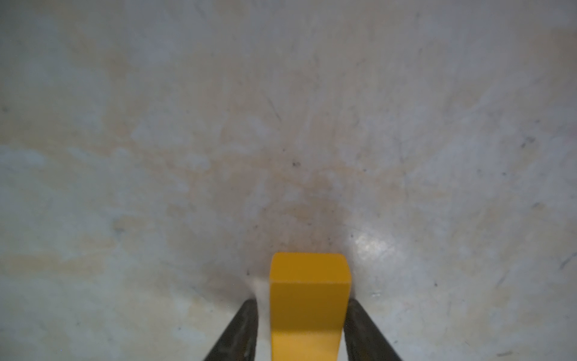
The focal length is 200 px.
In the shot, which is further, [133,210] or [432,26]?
[133,210]

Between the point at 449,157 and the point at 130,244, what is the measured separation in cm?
11.7

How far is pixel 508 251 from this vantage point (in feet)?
0.257

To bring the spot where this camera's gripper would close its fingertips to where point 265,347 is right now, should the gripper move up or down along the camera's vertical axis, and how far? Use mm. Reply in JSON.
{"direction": "down", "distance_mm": 22}

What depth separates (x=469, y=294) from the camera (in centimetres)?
8.7

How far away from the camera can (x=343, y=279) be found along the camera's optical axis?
6.8 cm

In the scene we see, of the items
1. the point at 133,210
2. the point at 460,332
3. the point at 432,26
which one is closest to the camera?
the point at 432,26

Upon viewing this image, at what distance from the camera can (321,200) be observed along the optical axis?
0.070 metres

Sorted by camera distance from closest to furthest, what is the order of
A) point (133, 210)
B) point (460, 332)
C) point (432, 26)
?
point (432, 26) → point (133, 210) → point (460, 332)

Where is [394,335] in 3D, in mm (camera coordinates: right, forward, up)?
(48, 96, -65)

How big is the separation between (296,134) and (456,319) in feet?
0.349

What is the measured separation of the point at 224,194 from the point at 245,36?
0.044 m

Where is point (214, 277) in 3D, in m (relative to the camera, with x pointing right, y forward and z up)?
(-0.033, 0.083, -0.034)

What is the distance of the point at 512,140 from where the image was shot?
62 millimetres

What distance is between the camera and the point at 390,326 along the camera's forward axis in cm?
9.3

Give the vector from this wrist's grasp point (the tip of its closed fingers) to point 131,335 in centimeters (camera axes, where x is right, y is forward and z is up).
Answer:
(-7.9, 0.2, -1.5)

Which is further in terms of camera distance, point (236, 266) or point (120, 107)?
point (236, 266)

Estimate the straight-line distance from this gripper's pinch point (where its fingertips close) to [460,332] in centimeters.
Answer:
8.0

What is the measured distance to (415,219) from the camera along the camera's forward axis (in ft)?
0.238

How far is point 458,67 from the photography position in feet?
0.181

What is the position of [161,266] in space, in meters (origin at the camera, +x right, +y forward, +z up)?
(-0.054, 0.081, -0.029)

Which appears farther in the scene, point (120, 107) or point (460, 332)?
point (460, 332)

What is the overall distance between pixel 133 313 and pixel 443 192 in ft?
0.448

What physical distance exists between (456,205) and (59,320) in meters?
0.176

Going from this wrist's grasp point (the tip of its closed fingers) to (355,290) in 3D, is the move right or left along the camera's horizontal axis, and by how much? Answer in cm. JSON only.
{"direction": "right", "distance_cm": 2.6}

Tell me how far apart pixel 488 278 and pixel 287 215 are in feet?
0.286

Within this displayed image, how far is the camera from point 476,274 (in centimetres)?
8.2
